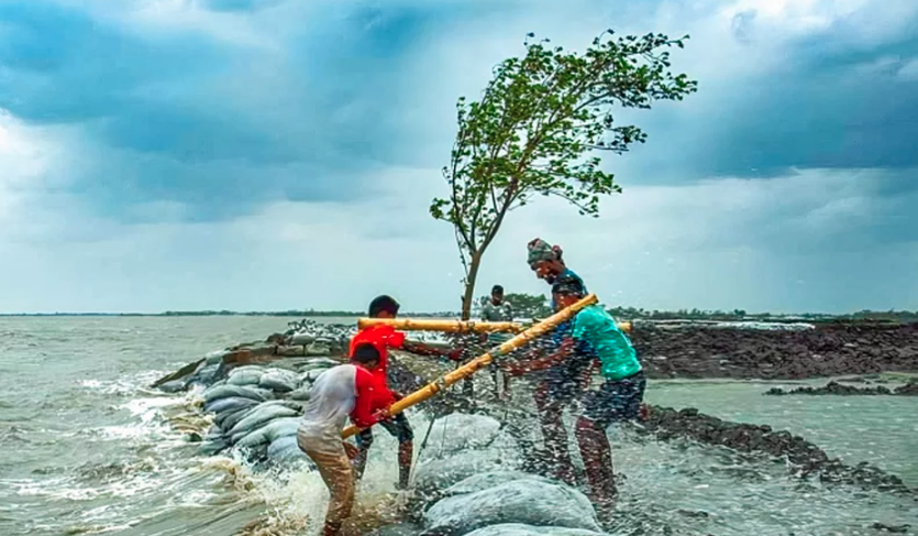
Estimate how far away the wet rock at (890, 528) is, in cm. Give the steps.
Opposite edges: (869, 526), (909, 529)
True size ≈ 29.4 cm
Size in pixels = √((909 - 869)² + (529 - 526)²) = 40 px
Focal length ≈ 900 px
Distance from the camera = focal length · true size / size in pixels = 900 · 29.4 / 40 = 661.5 cm
